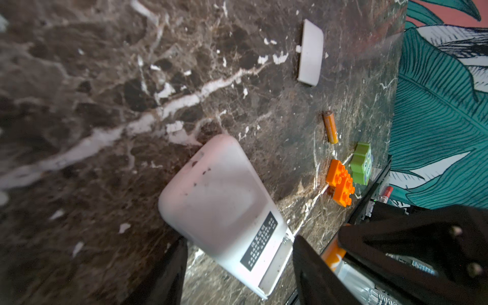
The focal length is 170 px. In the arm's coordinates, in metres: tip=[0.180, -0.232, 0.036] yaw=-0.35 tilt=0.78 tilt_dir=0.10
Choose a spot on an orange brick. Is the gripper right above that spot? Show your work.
Orange brick: pixel (344, 183)
Where the gripper would land: (228, 239)
Error right in the picture ≈ 0.198 m
Error up in the picture ≈ -0.016 m (measured parallel to the ground, though from here the point appears above the landing spot)
Picture right, in the arm's axes = (cos(yaw), sin(yaw)) = (cos(-0.35), sin(-0.35)) = (0.939, -0.343)
Picture up, in the arm's axes = (-sin(yaw), cos(yaw)) = (0.343, 0.939)
Move = error right × picture right + error up × picture up = 0.198 × (0.939, -0.343) + (-0.016) × (0.343, 0.939) = (0.180, -0.083) m
Target = tip + move = (0.180, -0.232) + (0.180, -0.083) = (0.360, -0.315) m
Length of the move = √(0.180² + (-0.083)²) = 0.198 m
Lined up (within 0.02 m)? 0.198 ≥ 0.02, so no
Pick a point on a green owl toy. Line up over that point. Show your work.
Green owl toy: pixel (360, 163)
Where the gripper would land: (228, 239)
Error right in the picture ≈ 0.282 m
Error up in the picture ≈ -0.006 m (measured parallel to the ground, though from here the point appears above the landing spot)
Picture right, in the arm's axes = (cos(yaw), sin(yaw)) = (cos(-0.35), sin(-0.35)) = (0.939, -0.343)
Picture up, in the arm's axes = (-sin(yaw), cos(yaw)) = (0.343, 0.939)
Move = error right × picture right + error up × picture up = 0.282 × (0.939, -0.343) + (-0.006) × (0.343, 0.939) = (0.263, -0.102) m
Target = tip + move = (0.180, -0.232) + (0.263, -0.102) = (0.443, -0.334) m
Length of the move = √(0.263² + (-0.102)²) = 0.282 m
Lined up already (within 0.02 m)? 0.282 ≥ 0.02, so no
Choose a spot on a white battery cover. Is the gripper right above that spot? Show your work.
White battery cover: pixel (310, 52)
Where the gripper would land: (228, 239)
Error right in the picture ≈ 0.106 m
Error up in the picture ≈ 0.120 m
Picture right, in the arm's axes = (cos(yaw), sin(yaw)) = (cos(-0.35), sin(-0.35)) = (0.939, -0.343)
Picture up, in the arm's axes = (-sin(yaw), cos(yaw)) = (0.343, 0.939)
Move = error right × picture right + error up × picture up = 0.106 × (0.939, -0.343) + 0.120 × (0.343, 0.939) = (0.141, 0.076) m
Target = tip + move = (0.180, -0.232) + (0.141, 0.076) = (0.321, -0.156) m
Length of the move = √(0.141² + 0.076²) = 0.160 m
Lined up (within 0.02 m)? 0.160 ≥ 0.02, so no
